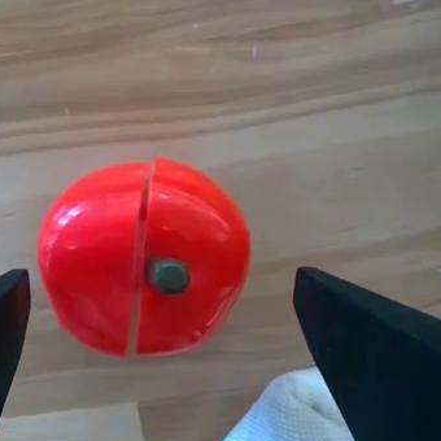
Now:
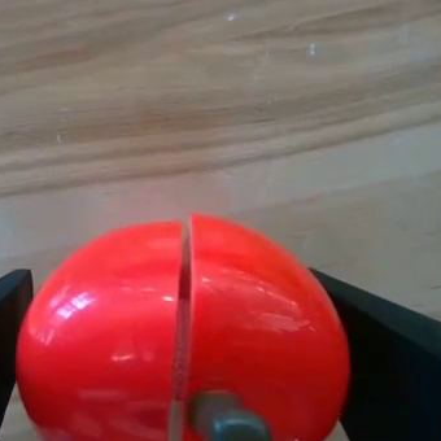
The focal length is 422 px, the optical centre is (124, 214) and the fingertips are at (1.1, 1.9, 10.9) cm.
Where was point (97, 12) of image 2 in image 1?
[101, 17]
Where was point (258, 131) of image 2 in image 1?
[214, 110]
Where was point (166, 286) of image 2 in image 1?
[132, 197]
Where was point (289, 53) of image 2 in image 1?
[238, 54]
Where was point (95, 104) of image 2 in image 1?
[95, 86]
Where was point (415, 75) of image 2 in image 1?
[327, 74]
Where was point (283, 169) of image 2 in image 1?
[231, 139]
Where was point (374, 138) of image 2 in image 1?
[297, 118]
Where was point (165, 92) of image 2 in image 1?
[147, 79]
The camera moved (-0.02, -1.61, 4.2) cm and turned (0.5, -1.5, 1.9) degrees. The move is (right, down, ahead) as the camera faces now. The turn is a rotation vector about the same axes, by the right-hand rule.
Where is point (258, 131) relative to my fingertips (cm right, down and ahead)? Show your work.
Match in image 1: (214, 110)
Lens distortion: small
Without the rotation = (214, 110) rotated by (-0.5, 1.5, -1.9) degrees = (222, 110)
Parallax in x = 222 - 258 = -36 px
Pixels from centre = 222 - 124 = 98 px
Depth = (focal length × move right - pixels from centre × move ahead) / parallax = (422 × (-0.02) - 98 × 4.2) / (-36) = (-8.44 - 411.6) / (-36) = -420.04 / (-36) = 11.7 cm
Right of the camera = (x - centre x) × depth / focal length = (258 - 124) × 11.7 / 422 = 3.7 cm
Down from the camera = (y - centre y) × depth / focal length = (131 - 214) × 11.7 / 422 = -2.3 cm
From the fingertips = (right, down, depth) - fingertips = (3.7, -2.3, 11.7) - (1.1, 1.9, 10.9) = (2.6, -4.2, 0.8) cm
Between the fingers? no
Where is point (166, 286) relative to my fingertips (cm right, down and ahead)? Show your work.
Match in image 1: (132, 197)
Lens distortion: small
Without the rotation = (132, 197) rotated by (-0.5, 1.5, -1.9) degrees = (143, 200)
Parallax in y = 200 - 286 = -86 px
Pixels from centre = 200 - 214 = -14 px
Depth = (focal length × move down - pixels from centre × move ahead) / parallax = (422 × (-1.61) - (-14) × 4.2) / (-86) = (-679.42 - (-58.8)) / (-86) = -620.62 / (-86) = 7.2 cm
Right of the camera = (x - centre x) × depth / focal length = (166 - 124) × 7.2 / 422 = 0.7 cm
Down from the camera = (y - centre y) × depth / focal length = (286 - 214) × 7.2 / 422 = 1.2 cm
From the fingertips = (right, down, depth) - fingertips = (0.7, 1.2, 7.2) - (1.1, 1.9, 10.9) = (-0.4, -0.7, -3.7) cm
Between the fingers? no
